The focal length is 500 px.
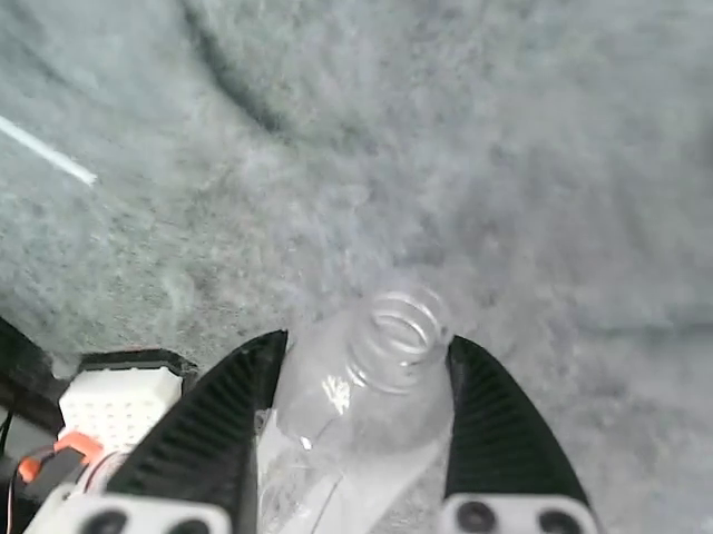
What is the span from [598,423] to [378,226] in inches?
4.47

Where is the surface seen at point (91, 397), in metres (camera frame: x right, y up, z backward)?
(-0.112, -0.057, -0.219)

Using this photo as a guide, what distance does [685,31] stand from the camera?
96 millimetres

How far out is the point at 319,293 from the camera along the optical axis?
0.175m

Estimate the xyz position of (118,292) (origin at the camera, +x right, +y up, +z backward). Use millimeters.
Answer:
(-90, -10, -195)

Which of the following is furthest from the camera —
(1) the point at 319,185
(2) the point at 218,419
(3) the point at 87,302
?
(3) the point at 87,302

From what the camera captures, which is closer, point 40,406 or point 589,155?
point 589,155

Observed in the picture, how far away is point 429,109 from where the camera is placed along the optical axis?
126 mm

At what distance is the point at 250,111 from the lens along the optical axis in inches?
5.34

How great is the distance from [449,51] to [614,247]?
7.1 centimetres

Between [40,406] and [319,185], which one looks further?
[40,406]

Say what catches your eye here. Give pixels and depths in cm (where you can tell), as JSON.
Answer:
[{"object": "thin white tube", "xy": [51, 154], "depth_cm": 15.9}, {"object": "clear topless bottle", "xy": [373, 373]}]

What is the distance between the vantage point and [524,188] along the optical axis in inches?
5.31

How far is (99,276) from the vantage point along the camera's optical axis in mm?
191

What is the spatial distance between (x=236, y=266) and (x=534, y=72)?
110 millimetres

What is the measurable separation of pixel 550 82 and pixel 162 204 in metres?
0.119

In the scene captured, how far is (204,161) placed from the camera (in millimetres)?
150

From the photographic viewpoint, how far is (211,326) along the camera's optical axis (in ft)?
0.648
